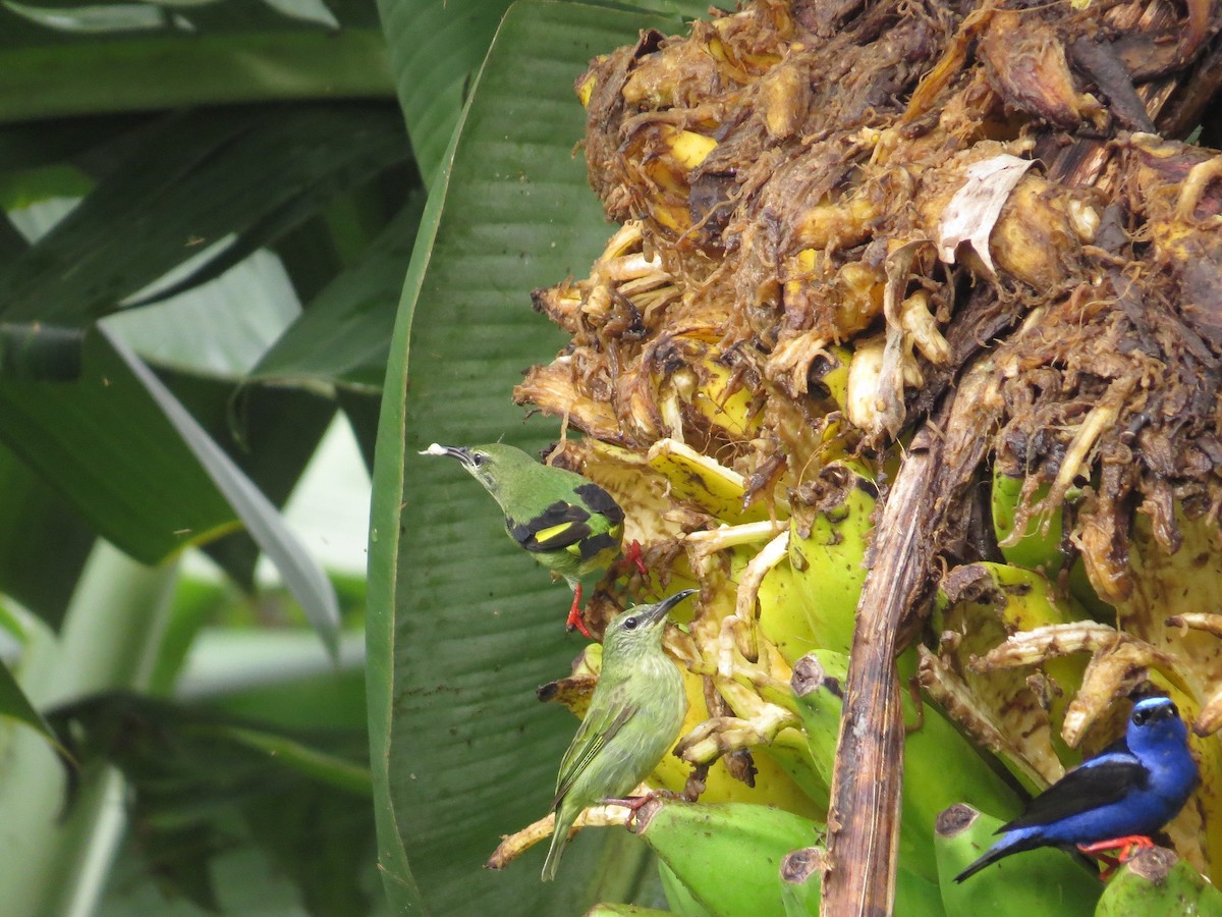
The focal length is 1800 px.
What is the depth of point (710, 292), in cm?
76.4
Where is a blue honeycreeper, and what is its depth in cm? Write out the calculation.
Position in the image: (1108, 793)
Edges: (957, 880), (1186, 741)
Size in the image = √((1186 - 957)² + (880 - 741)²) = 268 px
Actual size ≈ 8.8 cm
Distance = focal length · actual size / size in the image = 1800 · 8.8 / 268 = 59.1 cm
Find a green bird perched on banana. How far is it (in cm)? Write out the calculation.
Position in the image: (621, 719)
Edges: (548, 880), (677, 592)
Size in the image = √((677 - 548)² + (880 - 592)²) = 316 px
Actual size ≈ 13.4 cm
Distance = focal length · actual size / size in the image = 1800 · 13.4 / 316 = 76.3 cm
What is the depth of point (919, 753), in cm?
64.5
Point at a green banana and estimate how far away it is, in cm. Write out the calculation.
Position in the image: (923, 756)
Edges: (795, 665), (1015, 812)
Size in the image = √((1015 - 795)² + (812 - 665)²) = 265 px
Actual size ≈ 9.5 cm
Distance = focal length · actual size / size in the image = 1800 · 9.5 / 265 = 64.5 cm
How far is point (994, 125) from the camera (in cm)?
72.3
